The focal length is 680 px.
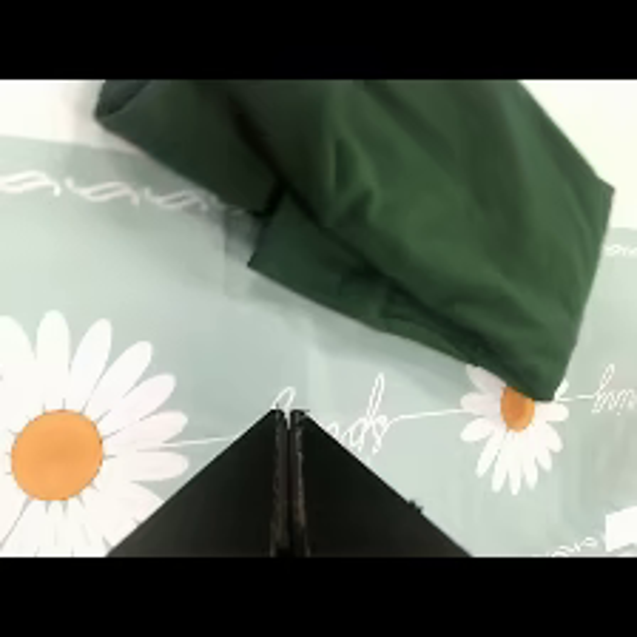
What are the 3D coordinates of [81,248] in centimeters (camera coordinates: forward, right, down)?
(29.1, -9.2, -3.4)

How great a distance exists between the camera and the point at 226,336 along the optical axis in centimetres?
33.2

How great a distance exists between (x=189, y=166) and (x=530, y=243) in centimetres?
23.0

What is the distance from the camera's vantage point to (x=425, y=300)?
38.5cm

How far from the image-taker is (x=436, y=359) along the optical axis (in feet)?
1.380

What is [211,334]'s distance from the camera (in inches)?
12.90

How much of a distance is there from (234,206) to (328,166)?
0.050 meters

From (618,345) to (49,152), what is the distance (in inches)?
17.77

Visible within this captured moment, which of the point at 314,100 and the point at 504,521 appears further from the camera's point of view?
the point at 504,521

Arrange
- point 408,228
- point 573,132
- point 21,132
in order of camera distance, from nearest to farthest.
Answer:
point 21,132, point 408,228, point 573,132

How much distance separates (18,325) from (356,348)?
0.181 m

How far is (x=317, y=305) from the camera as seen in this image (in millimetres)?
366

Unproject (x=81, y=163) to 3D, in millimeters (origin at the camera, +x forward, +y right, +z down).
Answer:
(291, -92, -71)

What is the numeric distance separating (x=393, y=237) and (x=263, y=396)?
4.22 inches

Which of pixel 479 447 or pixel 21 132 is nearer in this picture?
pixel 21 132

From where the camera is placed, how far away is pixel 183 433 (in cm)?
31.8

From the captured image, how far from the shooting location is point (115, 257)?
300 mm

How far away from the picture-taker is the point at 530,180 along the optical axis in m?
0.433

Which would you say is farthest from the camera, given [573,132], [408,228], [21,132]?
[573,132]

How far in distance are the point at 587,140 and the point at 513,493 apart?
269mm

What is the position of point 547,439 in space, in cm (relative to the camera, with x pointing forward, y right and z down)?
(48.8, 17.9, 7.9)

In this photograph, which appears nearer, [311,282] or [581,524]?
[311,282]

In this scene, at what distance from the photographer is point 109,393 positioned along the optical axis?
0.975 feet
